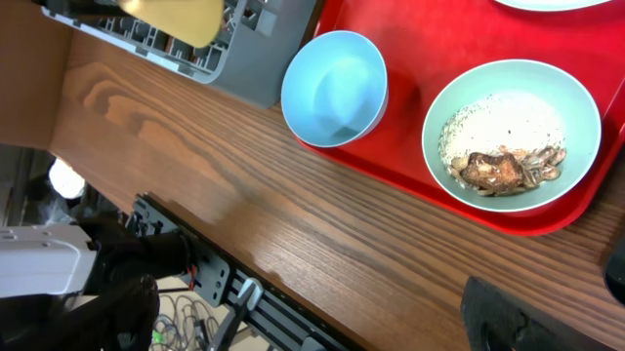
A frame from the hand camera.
Is the small pale blue bowl at (335, 86) beyond where the jaws end up after a 68 centimetres advance along their pointing direction?
a: Yes
b: No
-> b
Is the gap between the fingertips and the small pale green round bowl at (528, 76) smaller than 40 centimetres?
a: Yes
b: No
-> a
What's the sideways correction so the jaws line up with the small pale blue bowl at (335, 86)?
a: 2.8 centimetres to the right
b: 2.8 centimetres to the left
-> a
Please tell me how far I should go up or down in the gripper frame to center on the small pale blue bowl at (335, 86).
-> 1.2 centimetres up.
